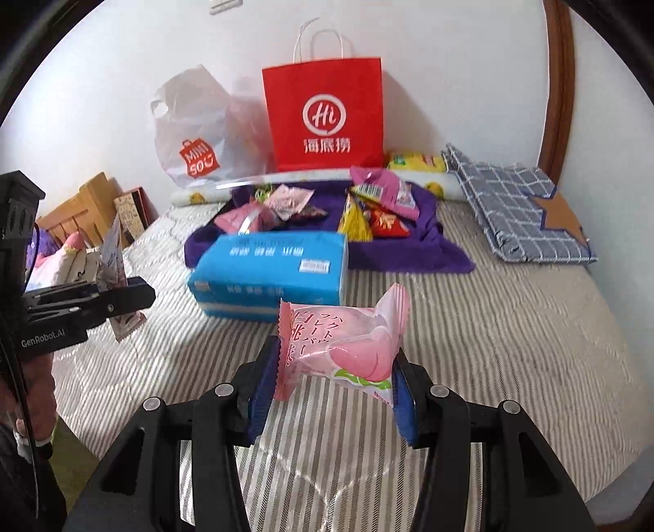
### I'm trying to tell which is farther from the camera, the blue tissue pack at column 269, row 274 or the white plastic bag at column 191, row 131. Format: JSON
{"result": "white plastic bag"}

### Which is the far one, the folded checked cloth at column 519, row 213 or the purple towel at column 393, row 254? Format: JSON
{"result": "folded checked cloth"}

### Give me the depth of the red paper bag at column 327, row 115. Measure in centimetres. Format: JSON
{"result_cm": 41}

